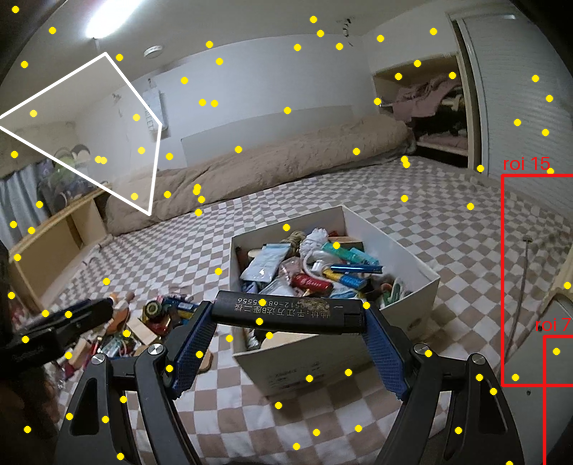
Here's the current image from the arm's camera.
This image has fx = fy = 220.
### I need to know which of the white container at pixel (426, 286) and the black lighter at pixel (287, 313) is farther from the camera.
The white container.

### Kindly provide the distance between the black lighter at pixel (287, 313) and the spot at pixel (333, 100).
153.6 cm.

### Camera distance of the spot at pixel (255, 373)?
21.9 cm.

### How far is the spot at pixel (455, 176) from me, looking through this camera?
74.5 cm.

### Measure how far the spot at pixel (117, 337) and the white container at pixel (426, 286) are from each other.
58.9 cm.

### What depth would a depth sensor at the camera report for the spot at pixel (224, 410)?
23.2 cm.

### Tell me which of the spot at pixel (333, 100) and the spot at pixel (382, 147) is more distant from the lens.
The spot at pixel (333, 100).

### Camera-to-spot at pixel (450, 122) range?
88.6 cm.

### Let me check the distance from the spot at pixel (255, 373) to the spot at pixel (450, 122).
148.3 cm.

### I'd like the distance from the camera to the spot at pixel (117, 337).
35.8 cm.

